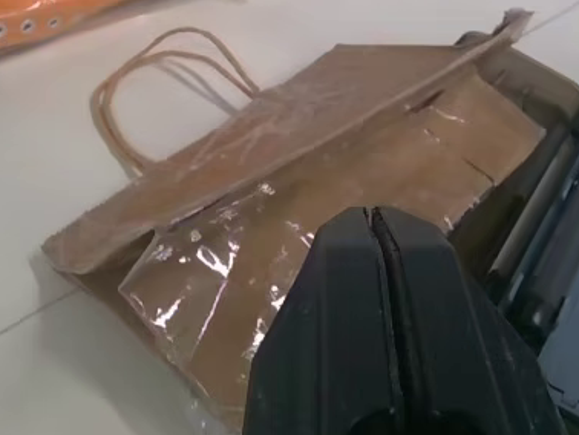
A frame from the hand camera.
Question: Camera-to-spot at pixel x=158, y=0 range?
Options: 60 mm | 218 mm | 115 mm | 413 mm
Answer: 413 mm

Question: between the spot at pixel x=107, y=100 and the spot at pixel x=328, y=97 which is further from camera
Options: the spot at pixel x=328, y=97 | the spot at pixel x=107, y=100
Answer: the spot at pixel x=107, y=100

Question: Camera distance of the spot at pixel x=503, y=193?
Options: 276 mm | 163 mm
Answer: 276 mm

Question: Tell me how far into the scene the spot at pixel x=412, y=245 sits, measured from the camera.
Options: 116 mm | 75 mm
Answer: 75 mm

